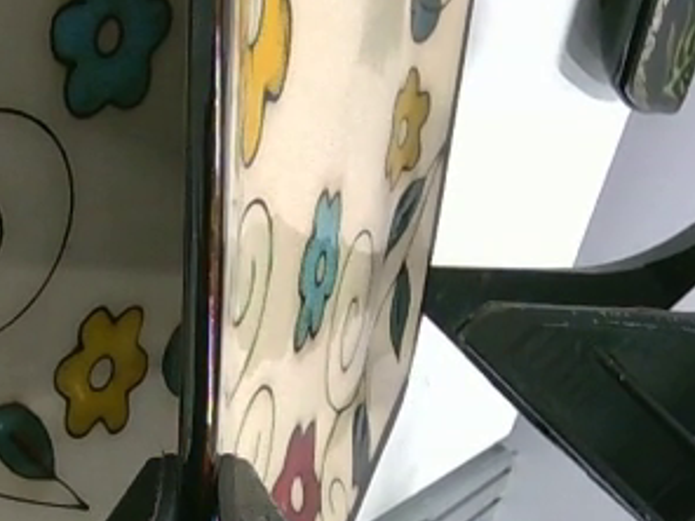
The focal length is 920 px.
**Need depth of pixel (327, 226) from the camera. Use cm.**
Around 20.8 cm

**the camera and pixel (505, 64) more than 100 cm apart? True or false?**
False

**If you measured straight from pixel (156, 470) to pixel (271, 59) with a ruler, what would you get? Use cm.**
Around 7.0 cm

**What is the depth value of pixel (271, 59)? Use cm.**
Around 15.6 cm

**distance camera pixel (508, 273)
Use cm.**
Around 34.6 cm

